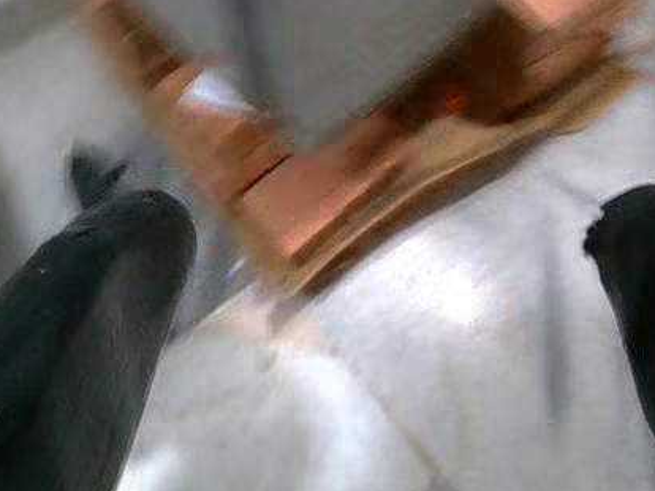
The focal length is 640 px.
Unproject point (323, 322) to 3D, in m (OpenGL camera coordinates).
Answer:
(-0.005, -0.086, -0.746)

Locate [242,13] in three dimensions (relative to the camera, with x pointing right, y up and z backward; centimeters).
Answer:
(-5.6, 15.3, -41.4)

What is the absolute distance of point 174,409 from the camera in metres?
0.715

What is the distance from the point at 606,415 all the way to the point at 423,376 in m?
0.203

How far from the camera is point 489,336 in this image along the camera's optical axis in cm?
74.0

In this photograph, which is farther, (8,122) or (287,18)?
(8,122)

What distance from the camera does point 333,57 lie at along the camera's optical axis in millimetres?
513

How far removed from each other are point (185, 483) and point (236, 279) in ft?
0.727

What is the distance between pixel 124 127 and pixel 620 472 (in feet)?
2.356

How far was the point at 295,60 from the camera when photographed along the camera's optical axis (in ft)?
1.578

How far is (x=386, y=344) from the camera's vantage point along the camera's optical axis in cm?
73.7

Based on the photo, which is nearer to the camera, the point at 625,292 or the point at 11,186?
the point at 625,292

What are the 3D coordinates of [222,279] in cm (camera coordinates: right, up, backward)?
(-12.4, -3.8, -76.5)

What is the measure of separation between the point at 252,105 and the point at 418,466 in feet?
1.352

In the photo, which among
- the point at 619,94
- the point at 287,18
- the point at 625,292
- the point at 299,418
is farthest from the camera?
the point at 619,94

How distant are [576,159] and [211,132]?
0.478 metres

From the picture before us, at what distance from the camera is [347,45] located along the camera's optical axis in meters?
0.514

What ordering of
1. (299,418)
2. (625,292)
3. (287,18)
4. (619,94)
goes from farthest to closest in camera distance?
(619,94) → (299,418) → (287,18) → (625,292)

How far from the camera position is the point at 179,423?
0.710 metres

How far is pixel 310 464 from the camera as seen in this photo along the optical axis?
2.283ft

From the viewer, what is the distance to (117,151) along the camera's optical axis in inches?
32.96

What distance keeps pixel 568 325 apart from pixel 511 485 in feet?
0.614
